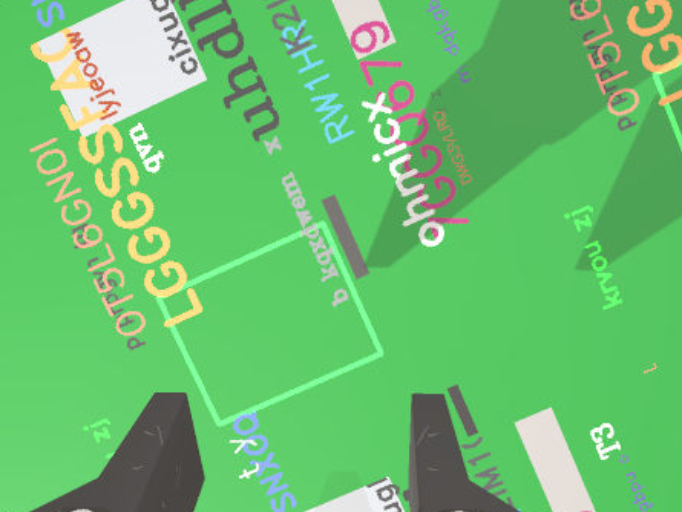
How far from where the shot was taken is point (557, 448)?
0.430ft

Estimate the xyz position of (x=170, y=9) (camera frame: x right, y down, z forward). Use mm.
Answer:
(-36, -52, 137)

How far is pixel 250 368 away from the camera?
136 millimetres

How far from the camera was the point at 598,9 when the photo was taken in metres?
0.130

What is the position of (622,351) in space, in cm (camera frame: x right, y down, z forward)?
(6.4, 2.2, 13.0)

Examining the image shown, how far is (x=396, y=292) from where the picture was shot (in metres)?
0.134

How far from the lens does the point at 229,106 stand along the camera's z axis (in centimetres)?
13.6

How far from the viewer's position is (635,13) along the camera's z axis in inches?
5.09

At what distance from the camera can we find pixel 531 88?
131mm

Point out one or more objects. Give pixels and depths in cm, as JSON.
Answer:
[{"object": "box", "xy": [362, 250], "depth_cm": 13.4}]

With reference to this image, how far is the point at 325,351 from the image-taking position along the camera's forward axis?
0.443 ft
